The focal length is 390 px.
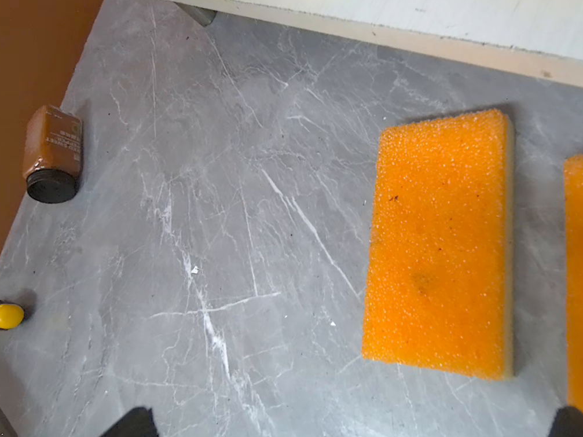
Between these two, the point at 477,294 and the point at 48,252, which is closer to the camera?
the point at 477,294

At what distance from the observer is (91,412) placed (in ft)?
1.19

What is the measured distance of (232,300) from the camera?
0.29 meters

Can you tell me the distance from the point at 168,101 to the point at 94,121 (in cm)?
15.0

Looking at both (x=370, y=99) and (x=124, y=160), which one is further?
(x=124, y=160)

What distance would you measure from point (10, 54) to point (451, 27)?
0.63 meters

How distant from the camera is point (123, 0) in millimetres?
567

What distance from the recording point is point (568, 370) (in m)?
0.13

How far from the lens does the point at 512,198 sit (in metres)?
0.17

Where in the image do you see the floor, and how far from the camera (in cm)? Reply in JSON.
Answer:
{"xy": [237, 170], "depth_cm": 32.1}

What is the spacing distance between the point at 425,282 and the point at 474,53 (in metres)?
0.10

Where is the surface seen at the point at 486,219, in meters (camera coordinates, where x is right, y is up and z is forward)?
(0.089, -0.001, 0.164)

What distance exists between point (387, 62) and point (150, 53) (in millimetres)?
323

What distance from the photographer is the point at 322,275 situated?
24.1 cm

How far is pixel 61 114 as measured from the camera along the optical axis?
1.710ft

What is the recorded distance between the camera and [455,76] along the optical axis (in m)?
0.21

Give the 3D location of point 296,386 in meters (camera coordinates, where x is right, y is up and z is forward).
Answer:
(0.006, -0.092, 0.235)

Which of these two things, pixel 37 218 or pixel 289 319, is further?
pixel 37 218
